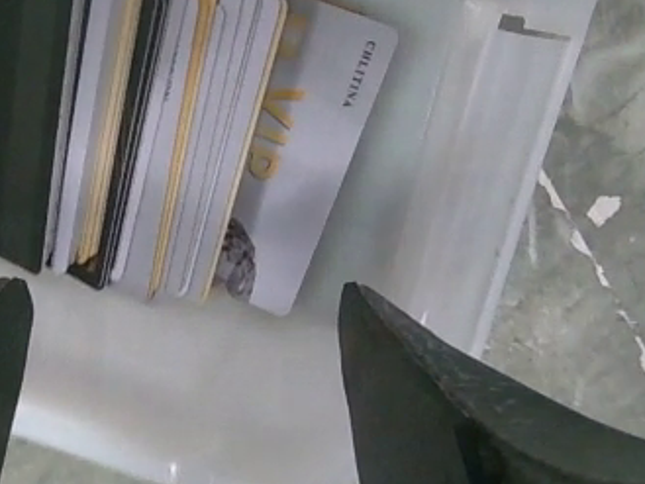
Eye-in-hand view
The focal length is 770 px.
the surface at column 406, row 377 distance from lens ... 4.1 in
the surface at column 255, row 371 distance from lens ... 7.8 in
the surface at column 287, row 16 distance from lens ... 7.7 in
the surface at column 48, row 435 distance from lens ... 6.4 in
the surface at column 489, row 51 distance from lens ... 6.3 in
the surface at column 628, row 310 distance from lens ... 8.7 in
